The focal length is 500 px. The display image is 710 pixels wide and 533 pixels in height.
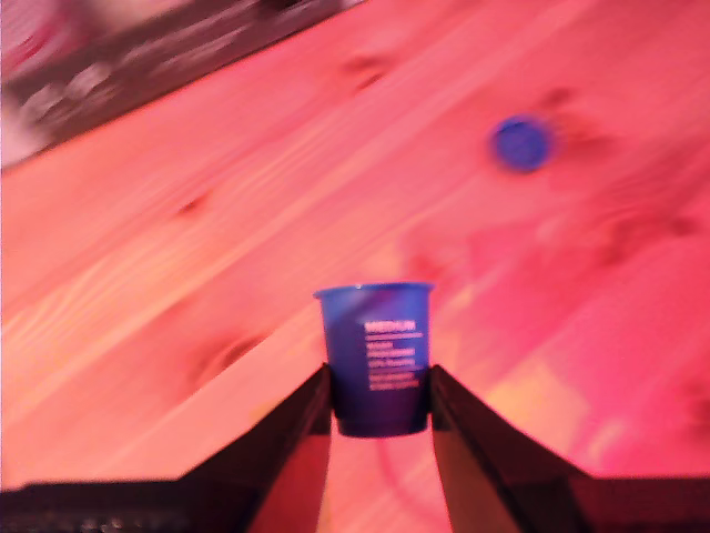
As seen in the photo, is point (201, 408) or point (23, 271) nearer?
point (201, 408)

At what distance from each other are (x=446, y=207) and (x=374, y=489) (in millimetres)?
156

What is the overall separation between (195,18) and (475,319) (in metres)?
0.231

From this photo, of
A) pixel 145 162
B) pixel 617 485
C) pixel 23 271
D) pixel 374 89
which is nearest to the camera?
pixel 617 485

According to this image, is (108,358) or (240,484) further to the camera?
(108,358)

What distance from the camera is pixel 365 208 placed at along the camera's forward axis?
0.950ft

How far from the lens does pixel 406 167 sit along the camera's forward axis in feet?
0.986

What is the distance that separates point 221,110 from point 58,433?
0.664 ft

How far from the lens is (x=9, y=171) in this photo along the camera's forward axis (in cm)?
29.8

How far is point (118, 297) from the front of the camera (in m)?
0.268

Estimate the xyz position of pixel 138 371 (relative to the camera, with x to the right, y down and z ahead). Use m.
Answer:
(-0.111, 0.050, 0.253)

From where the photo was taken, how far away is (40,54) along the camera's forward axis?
258 mm

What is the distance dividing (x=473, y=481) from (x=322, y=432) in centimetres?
3.5

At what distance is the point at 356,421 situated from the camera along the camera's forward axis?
0.117 m

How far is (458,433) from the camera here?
0.093 metres

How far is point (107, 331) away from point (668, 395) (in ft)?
0.936

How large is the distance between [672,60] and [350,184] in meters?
0.235

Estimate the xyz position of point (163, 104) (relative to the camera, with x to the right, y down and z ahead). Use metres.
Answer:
(-0.123, -0.105, 0.317)

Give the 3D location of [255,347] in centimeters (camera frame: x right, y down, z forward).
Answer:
(-5.3, 3.9, 25.8)

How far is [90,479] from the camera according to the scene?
9.18 inches

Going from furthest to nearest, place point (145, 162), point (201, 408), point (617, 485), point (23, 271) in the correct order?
1. point (145, 162)
2. point (23, 271)
3. point (201, 408)
4. point (617, 485)

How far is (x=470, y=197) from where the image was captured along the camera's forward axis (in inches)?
11.52

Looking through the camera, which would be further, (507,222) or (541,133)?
(541,133)
